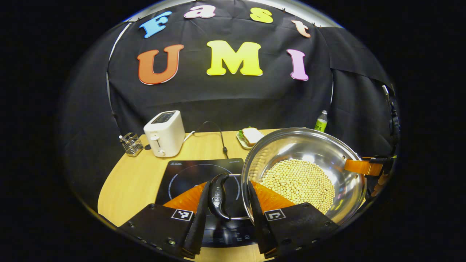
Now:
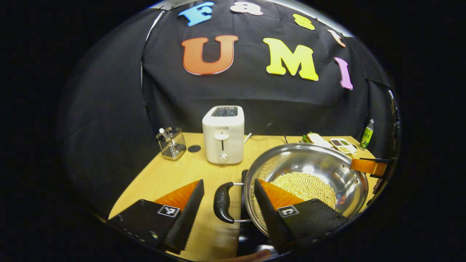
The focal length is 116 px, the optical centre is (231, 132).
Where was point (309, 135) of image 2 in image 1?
[244, 130]
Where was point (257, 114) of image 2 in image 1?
[201, 113]
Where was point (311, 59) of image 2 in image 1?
[257, 55]
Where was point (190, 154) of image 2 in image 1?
[145, 151]
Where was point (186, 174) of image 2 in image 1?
[141, 166]
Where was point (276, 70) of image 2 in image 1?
[216, 71]
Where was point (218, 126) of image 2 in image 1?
[151, 131]
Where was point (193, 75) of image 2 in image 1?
[147, 85]
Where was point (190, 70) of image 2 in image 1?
[144, 81]
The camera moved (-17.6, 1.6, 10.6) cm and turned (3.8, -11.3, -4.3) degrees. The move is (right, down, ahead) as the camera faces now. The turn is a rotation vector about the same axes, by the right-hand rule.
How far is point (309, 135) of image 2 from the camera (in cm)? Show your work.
In image 1: (244, 130)
Lens distortion: too large to triangulate
Estimated depth ≈ 45.3 cm
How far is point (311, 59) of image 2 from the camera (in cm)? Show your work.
In image 1: (257, 55)
Lens distortion: too large to triangulate
Estimated depth ≈ 44.0 cm
